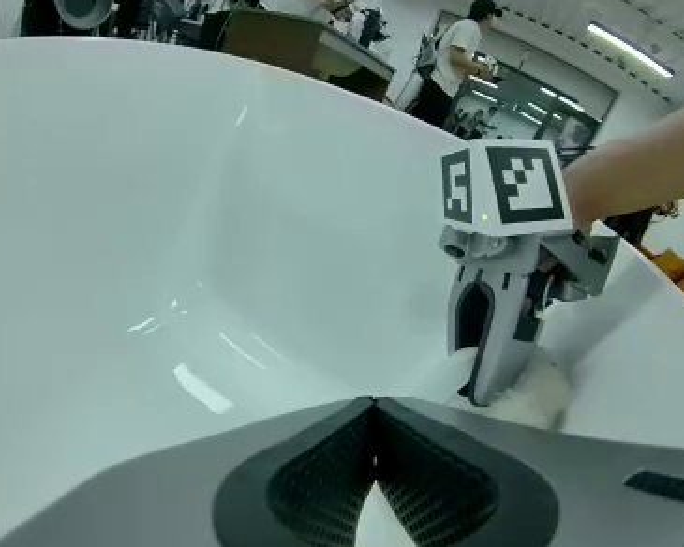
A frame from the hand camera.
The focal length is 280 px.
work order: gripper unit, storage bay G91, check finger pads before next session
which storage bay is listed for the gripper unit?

bay G91

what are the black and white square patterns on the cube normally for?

they're markers that let a camera track where the device is and how it's turned.

From where this photo was taken, how far away is the spot near [538, 386]?

17.9 centimeters

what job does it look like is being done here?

it looks like someone is using a hand-held gripper to wipe or scrub the inside of a white basin.

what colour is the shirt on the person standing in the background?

white

